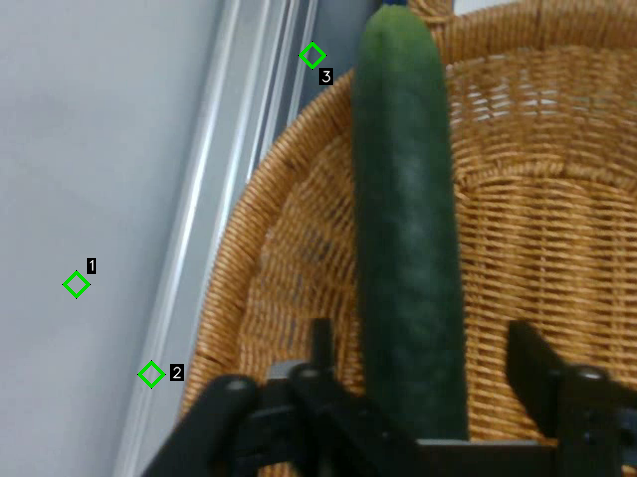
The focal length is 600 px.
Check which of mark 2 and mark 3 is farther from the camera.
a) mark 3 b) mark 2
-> a)
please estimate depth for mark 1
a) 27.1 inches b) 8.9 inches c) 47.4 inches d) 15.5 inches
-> d)
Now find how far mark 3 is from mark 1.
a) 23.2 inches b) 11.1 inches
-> b)
